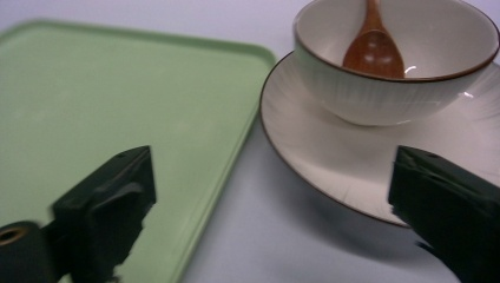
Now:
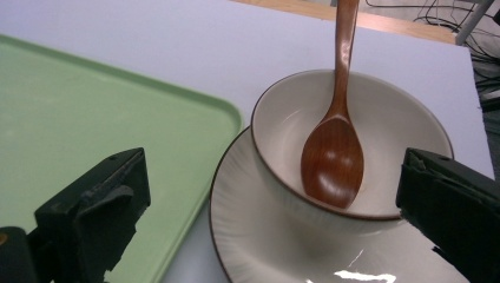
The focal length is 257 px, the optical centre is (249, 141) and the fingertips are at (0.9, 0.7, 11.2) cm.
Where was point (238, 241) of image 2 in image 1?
[291, 149]
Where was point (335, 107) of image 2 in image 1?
[369, 21]
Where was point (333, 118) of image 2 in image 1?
[368, 31]
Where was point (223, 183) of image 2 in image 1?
[270, 104]
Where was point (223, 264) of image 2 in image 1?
[284, 160]
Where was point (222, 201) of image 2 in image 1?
[272, 118]
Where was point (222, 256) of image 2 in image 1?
[282, 153]
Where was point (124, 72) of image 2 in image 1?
[157, 36]
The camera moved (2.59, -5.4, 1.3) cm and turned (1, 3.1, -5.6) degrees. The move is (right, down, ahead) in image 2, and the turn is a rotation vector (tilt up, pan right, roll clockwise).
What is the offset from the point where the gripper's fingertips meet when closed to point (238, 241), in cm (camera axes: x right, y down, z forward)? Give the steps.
Same point in image 1: (291, 149)
Lens distortion: small
Without the rotation = (291, 149) rotated by (-1, -3.1, 5.6) degrees = (276, 157)
Parallax in y = 157 - 241 = -84 px
Pixels from centre = 157 - 141 = 16 px
Depth = (focal length × move down - pixels from centre × move ahead) / parallax = (257 × (-5.4) - 16 × 1.3) / (-84) = (-1387.8 - 20.8) / (-84) = -1408.6 / (-84) = 16.8 cm
Right of the camera = (x - centre x) × depth / focal length = (238 - 249) × 16.8 / 257 = -0.7 cm
Down from the camera = (y - centre y) × depth / focal length = (241 - 141) × 16.8 / 257 = 6.5 cm
From the fingertips = (right, down, depth) - fingertips = (-0.7, 6.5, 16.8) - (0.9, 0.7, 11.2) = (-1.6, 5.8, 5.6) cm
Between the fingers? no
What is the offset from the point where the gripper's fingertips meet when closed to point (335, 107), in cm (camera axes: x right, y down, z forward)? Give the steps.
Same point in image 1: (369, 21)
Lens distortion: small
Without the rotation = (369, 21) rotated by (-1, -3.1, 5.6) degrees = (362, 40)
Parallax in y = 40 - 107 = -67 px
Pixels from centre = 40 - 141 = -101 px
Depth = (focal length × move down - pixels from centre × move ahead) / parallax = (257 × (-5.4) - (-101) × 1.3) / (-67) = (-1387.8 - (-131.3)) / (-67) = -1256.5 / (-67) = 18.8 cm
Right of the camera = (x - centre x) × depth / focal length = (335 - 249) × 18.8 / 257 = 6.3 cm
Down from the camera = (y - centre y) × depth / focal length = (107 - 141) × 18.8 / 257 = -2.5 cm
From the fingertips = (right, down, depth) - fingertips = (6.3, -2.5, 18.8) - (0.9, 0.7, 11.2) = (5.4, -3.2, 7.6) cm
Between the fingers? no
